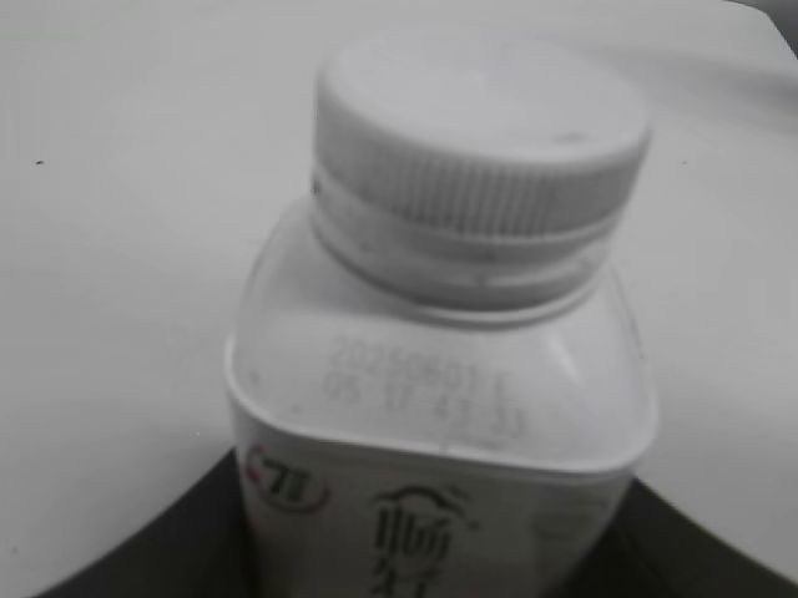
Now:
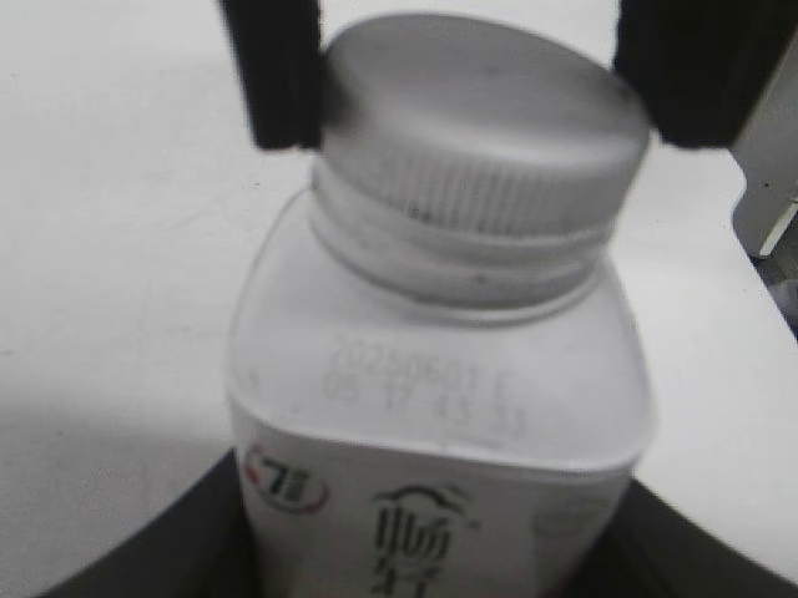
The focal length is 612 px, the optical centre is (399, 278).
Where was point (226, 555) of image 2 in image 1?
on the gripper
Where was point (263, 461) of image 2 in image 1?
on the gripper
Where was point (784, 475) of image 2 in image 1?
out of view
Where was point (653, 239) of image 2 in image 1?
[792, 222]
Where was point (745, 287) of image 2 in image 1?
out of view
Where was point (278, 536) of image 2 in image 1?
on the gripper
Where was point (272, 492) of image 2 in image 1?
on the gripper
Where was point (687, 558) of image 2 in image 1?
on the gripper
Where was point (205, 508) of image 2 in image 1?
on the gripper
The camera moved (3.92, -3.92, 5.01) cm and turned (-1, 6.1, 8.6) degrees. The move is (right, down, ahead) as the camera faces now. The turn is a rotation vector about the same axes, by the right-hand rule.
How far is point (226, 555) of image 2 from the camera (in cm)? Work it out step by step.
In image 1: it moves with the camera, so can't triangulate
Depth ≈ 8.0 cm
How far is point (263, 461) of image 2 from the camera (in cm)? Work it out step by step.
In image 1: it moves with the camera, so can't triangulate
Depth ≈ 7.5 cm
